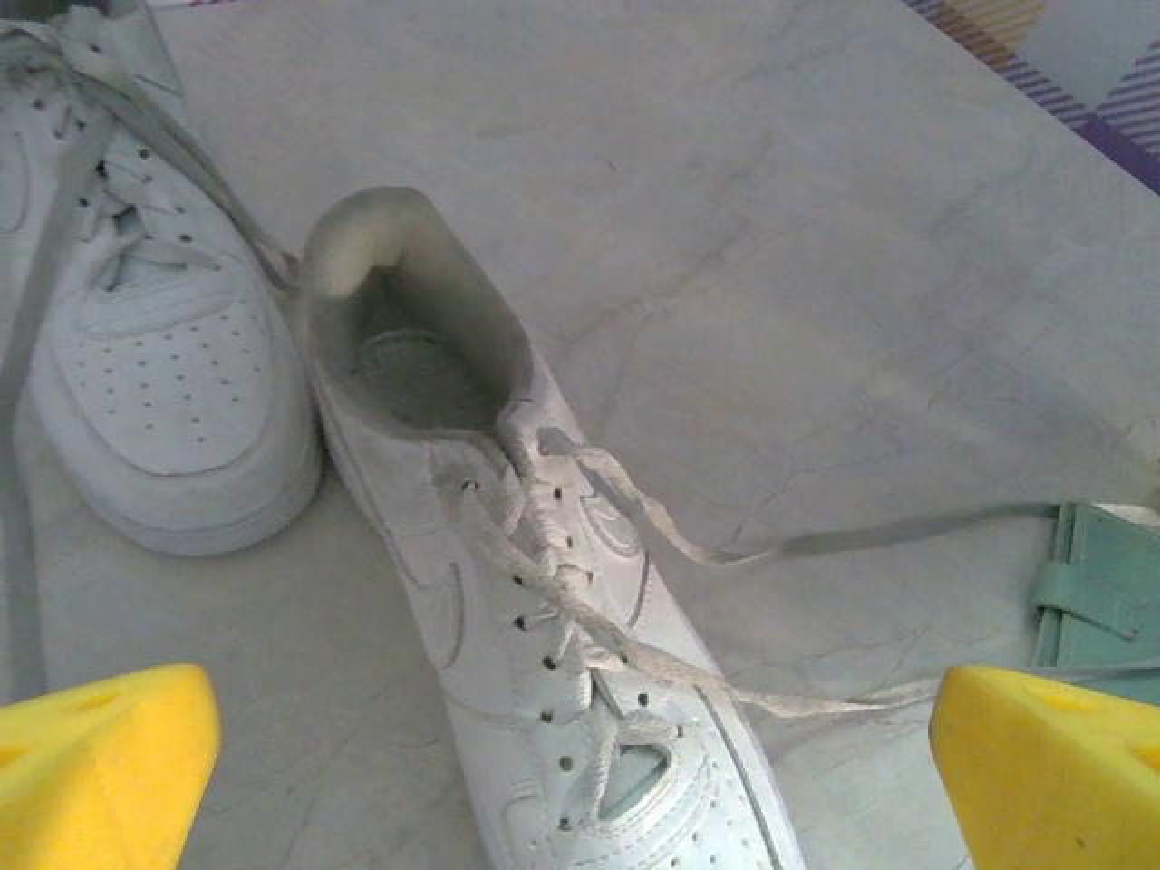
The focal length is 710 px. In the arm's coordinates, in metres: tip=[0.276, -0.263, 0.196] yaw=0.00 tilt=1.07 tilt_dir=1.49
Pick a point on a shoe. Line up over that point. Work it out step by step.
Shoe: pixel (609, 753)
Spot straight below the gripper: (502, 823)
Error right in the image ≈ 0.025 m
Error up in the image ≈ 0.014 m
Image right, in the arm's axes = (cos(yaw), sin(yaw)) = (cos(0.00), sin(0.00)) = (1.000, 0.000)
Image up, in the arm's axes = (-sin(yaw), cos(yaw)) = (0.000, 1.000)
Move = error right · image right + error up · image up = 0.025 · (1.000, 0.000) + 0.014 · (0.000, 1.000) = (0.025, 0.014) m
Goal = tip + move = (0.276, -0.263) + (0.025, 0.014) = (0.301, -0.249) m
Distance to move = √(0.025² + 0.014²) = 0.029 m
Lined up before the move (within 0.02 m)? 0.029 ≥ 0.02, so no
